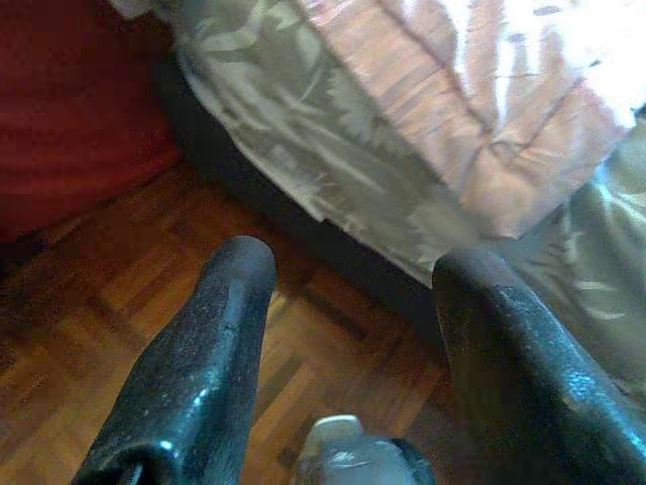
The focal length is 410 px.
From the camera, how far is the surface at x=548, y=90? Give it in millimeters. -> 276 mm.
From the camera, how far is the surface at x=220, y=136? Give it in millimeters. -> 547 mm.
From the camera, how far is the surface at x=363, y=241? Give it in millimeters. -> 485 mm.
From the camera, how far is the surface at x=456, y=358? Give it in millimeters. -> 91 mm.
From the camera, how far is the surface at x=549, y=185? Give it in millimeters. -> 274 mm.
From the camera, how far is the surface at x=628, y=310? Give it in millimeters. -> 320 mm.
